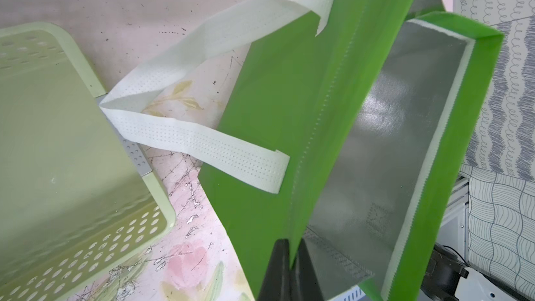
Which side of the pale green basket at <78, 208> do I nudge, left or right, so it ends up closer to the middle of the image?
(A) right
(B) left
B
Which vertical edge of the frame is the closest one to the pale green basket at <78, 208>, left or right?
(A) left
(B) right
A
